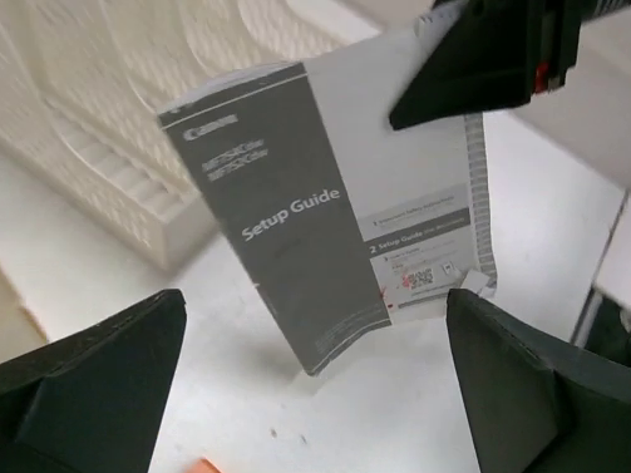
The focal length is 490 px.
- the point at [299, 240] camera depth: 326 millimeters
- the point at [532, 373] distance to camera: 85 millimeters
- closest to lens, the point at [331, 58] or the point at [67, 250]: the point at [331, 58]
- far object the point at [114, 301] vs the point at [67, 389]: the point at [114, 301]
